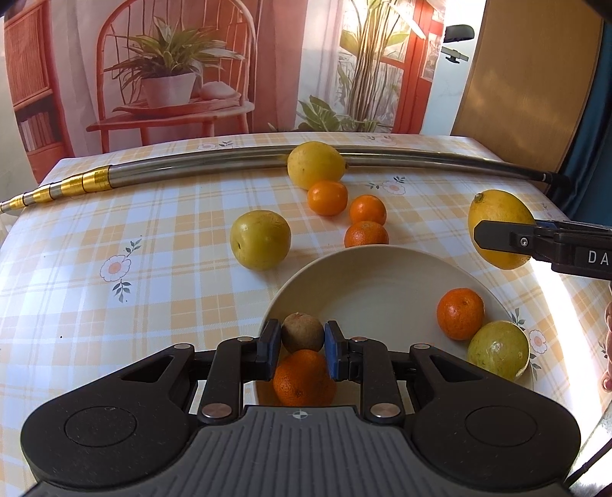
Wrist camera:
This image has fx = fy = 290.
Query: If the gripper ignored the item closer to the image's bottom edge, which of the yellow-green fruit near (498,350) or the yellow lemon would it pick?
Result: the yellow lemon
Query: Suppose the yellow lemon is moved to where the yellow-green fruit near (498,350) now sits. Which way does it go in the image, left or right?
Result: right
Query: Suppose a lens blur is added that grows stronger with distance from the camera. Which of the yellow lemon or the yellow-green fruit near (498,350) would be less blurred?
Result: the yellow-green fruit
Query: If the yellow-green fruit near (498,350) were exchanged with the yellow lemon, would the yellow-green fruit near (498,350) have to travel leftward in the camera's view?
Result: yes
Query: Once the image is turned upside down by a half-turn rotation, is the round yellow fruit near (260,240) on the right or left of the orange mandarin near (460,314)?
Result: right
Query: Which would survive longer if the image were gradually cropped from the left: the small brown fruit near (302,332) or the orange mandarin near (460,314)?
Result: the orange mandarin
